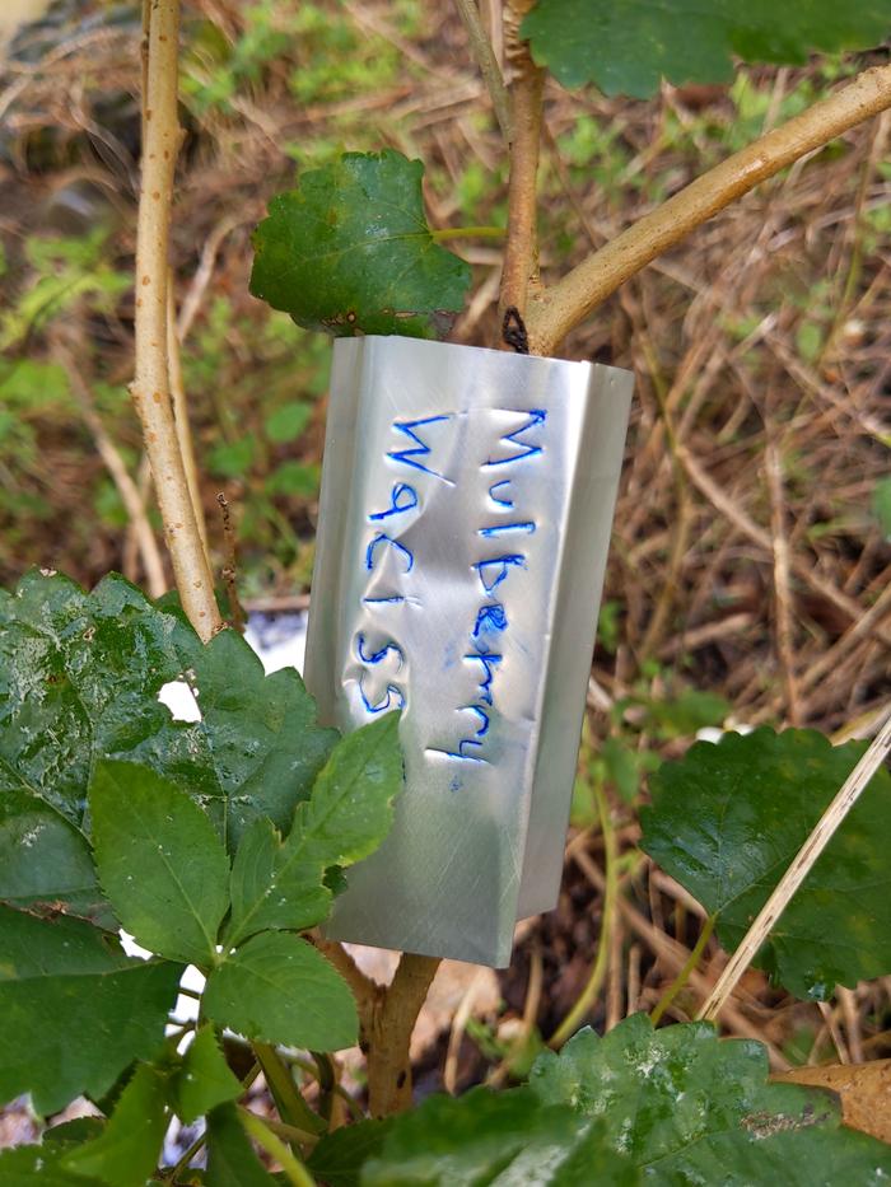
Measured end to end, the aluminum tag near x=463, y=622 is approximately 8.8 cm.
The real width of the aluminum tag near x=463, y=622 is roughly 4.1 cm.
